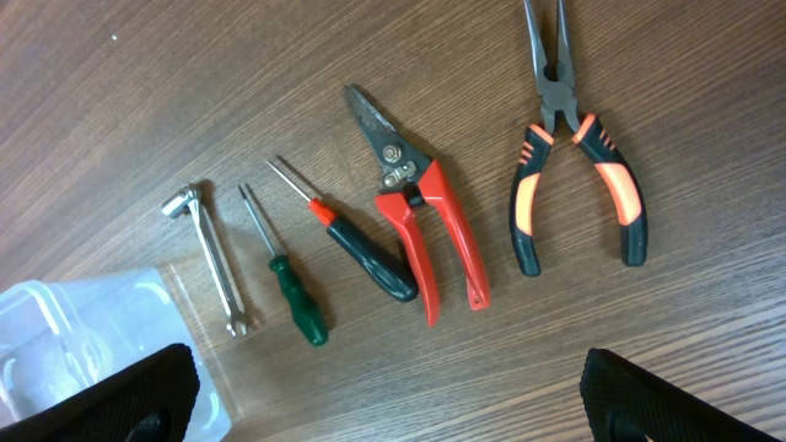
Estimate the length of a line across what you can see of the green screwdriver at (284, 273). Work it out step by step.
True span: about 13.6 cm
Edge pixels: (242, 188), (320, 344)
Span in the image = sqrt((320 - 242)^2 + (344 - 188)^2) = 174 px
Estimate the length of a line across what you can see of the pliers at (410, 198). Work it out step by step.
True span: about 4.9 cm
Edge pixels: (380, 212), (448, 183)
Span in the image = sqrt((448 - 380)^2 + (212 - 183)^2) = 74 px
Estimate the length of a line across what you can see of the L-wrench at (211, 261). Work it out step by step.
True span: about 12.6 cm
Edge pixels: (177, 193), (246, 331)
Span in the image = sqrt((246 - 177)^2 + (331 - 193)^2) = 154 px
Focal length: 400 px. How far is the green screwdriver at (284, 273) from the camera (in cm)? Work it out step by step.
Depth = focal length * true span / span in the image = 400 * 13.6 / 174 = 31.3 cm
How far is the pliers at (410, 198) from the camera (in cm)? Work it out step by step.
Depth = focal length * true span / span in the image = 400 * 4.9 / 74 = 26.5 cm
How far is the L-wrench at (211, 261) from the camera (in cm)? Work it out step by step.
Depth = focal length * true span / span in the image = 400 * 12.6 / 154 = 32.7 cm
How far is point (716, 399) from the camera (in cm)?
23.2
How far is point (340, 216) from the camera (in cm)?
28.5
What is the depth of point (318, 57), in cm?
28.4
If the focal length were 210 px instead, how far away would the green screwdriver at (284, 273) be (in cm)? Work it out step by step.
Depth = focal length * true span / span in the image = 210 * 13.6 / 174 = 16.4 cm
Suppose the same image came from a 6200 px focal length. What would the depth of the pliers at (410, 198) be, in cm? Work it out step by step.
Depth = focal length * true span / span in the image = 6200 * 4.9 / 74 = 410.5 cm
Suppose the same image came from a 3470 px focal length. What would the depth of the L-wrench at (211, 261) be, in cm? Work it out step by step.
Depth = focal length * true span / span in the image = 3470 * 12.6 / 154 = 283.9 cm
